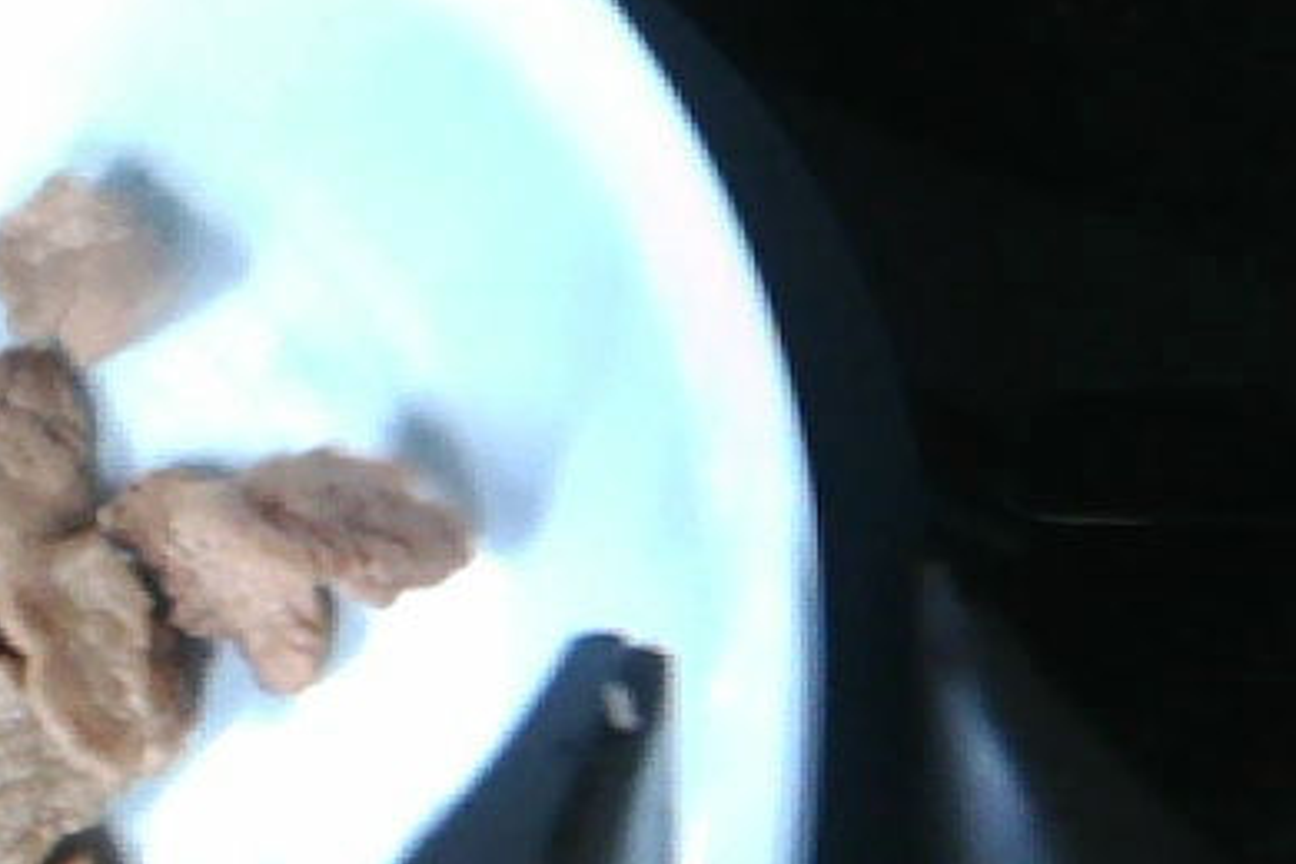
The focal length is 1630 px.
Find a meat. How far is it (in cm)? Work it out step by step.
Pixel: (81, 270)
Opposite edges: (11, 330), (142, 217)
Size in the image = √((142 − 11)² + (330 − 217)²) = 173 px
Actual size ≈ 1.8 cm
Depth = focal length × actual size ÷ size in the image = 1630 × 1.8 ÷ 173 = 17.0 cm
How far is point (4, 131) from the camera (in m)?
0.177
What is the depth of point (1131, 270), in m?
0.148
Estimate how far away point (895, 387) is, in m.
0.152
